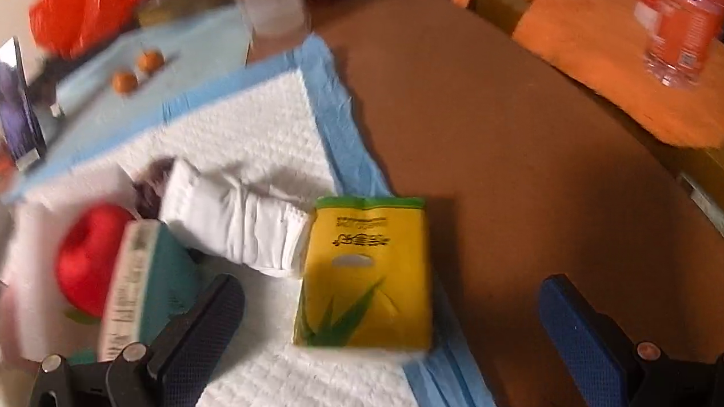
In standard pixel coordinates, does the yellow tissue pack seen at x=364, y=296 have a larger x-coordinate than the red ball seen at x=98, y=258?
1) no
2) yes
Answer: 2)
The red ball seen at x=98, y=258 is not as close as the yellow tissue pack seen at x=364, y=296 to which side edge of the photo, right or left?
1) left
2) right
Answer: 2)
